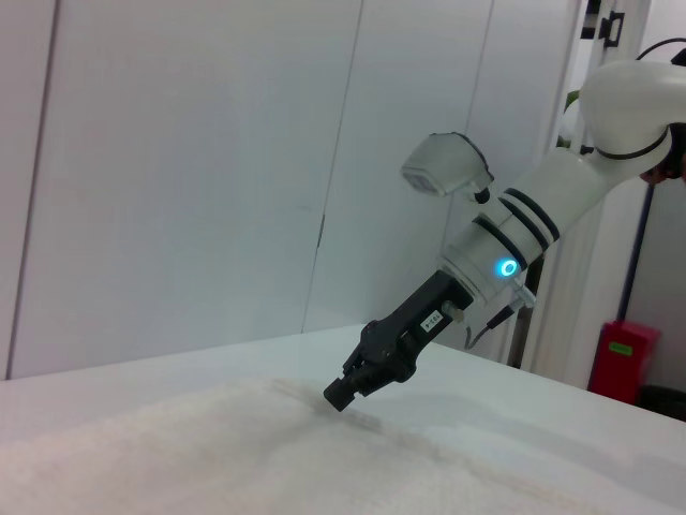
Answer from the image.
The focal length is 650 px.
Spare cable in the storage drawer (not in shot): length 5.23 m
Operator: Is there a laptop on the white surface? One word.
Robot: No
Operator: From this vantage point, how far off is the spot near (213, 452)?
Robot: 44.6 cm
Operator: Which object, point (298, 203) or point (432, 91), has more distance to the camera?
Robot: Point (432, 91)
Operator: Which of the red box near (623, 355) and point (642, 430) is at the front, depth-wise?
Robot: Point (642, 430)
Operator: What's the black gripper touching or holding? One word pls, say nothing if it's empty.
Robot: Fabric
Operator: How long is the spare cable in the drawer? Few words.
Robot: 5.23 m
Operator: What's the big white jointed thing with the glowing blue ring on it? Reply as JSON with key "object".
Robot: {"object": "robot arm"}
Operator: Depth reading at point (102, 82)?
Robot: 54.2 cm
